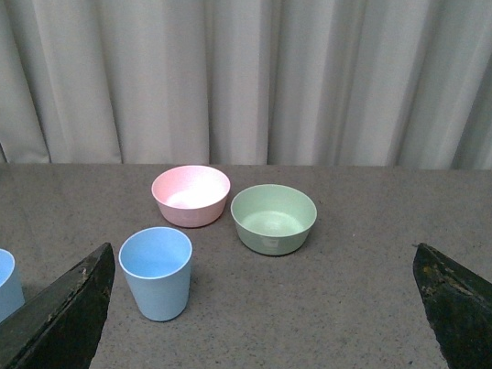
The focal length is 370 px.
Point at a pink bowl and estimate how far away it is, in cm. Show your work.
Location: (191, 193)
Opposite edges: (156, 199), (227, 192)
Apparent span = √((227 - 156)² + (199 - 192)²) = 71 px
Real span ≈ 11.2 cm
Depth = focal length × real span / apparent span = 370 × 11.2 / 71 = 58.4 cm
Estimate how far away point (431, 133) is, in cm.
70.5
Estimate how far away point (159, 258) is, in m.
0.44
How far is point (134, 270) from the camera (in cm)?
40.9
